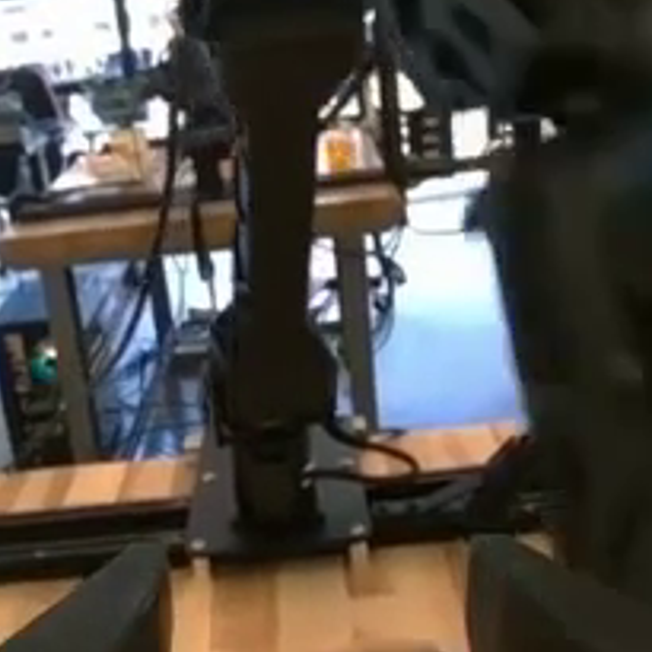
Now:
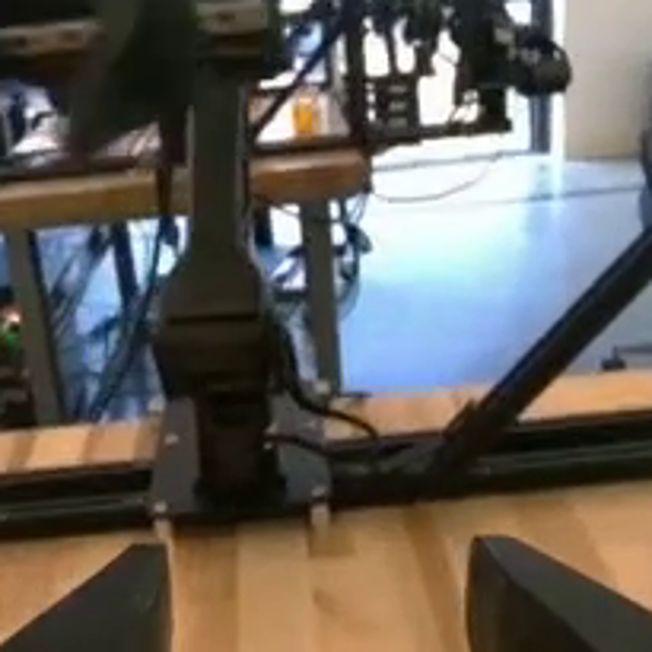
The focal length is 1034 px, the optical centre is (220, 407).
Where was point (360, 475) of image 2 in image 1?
[399, 512]
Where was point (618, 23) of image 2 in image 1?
out of view
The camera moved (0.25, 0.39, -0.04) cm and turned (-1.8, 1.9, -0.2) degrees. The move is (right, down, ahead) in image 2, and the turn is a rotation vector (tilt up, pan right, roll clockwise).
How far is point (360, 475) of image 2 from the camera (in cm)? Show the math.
In image 1: (399, 512)
Lens distortion: small
Corrected for the turn = (399, 512) rotated by (1.8, -1.9, 0.2) degrees = (363, 479)
Shift in y = 479 - 475 = 4 px, too small to triangulate
Depth ~ 71.6 cm
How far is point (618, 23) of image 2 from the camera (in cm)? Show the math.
In image 1: out of view, so can't triangulate
Depth ~ 456.9 cm
